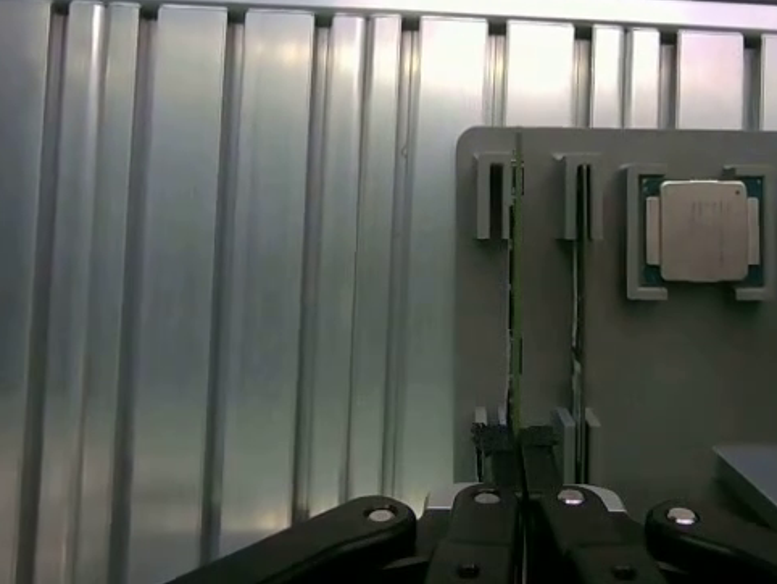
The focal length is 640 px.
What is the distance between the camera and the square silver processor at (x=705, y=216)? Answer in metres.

0.268 m

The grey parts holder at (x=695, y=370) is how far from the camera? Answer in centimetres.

27.8 cm

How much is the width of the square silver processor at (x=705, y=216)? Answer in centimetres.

3.8 cm

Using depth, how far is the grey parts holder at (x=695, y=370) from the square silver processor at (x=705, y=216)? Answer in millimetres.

68 mm

